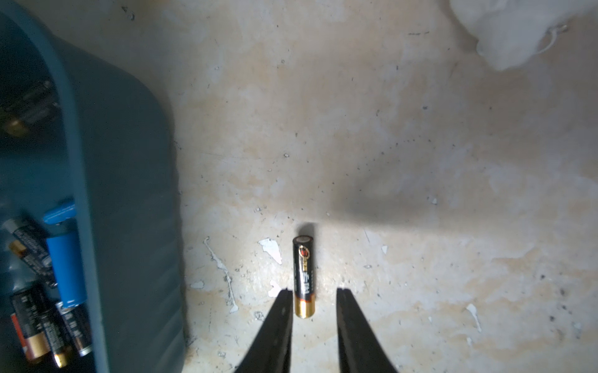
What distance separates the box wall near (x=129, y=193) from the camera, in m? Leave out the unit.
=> 0.100
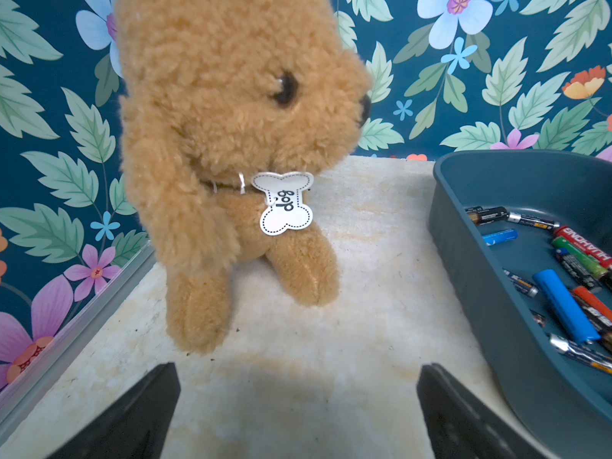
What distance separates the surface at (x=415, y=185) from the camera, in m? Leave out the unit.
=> 0.365
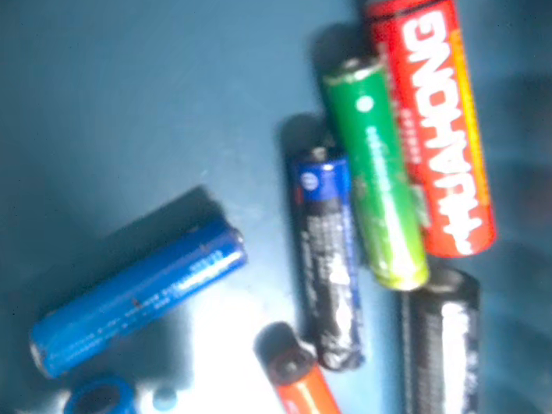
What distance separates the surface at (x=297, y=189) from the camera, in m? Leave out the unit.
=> 0.104
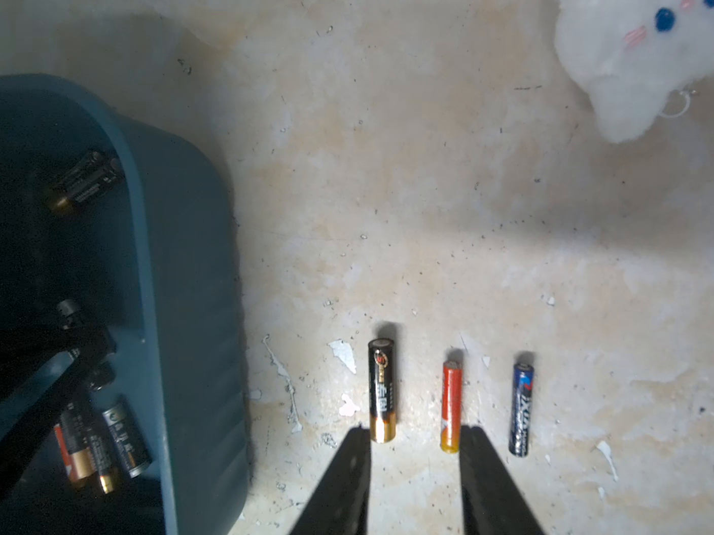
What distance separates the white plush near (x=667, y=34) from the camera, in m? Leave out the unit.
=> 0.103
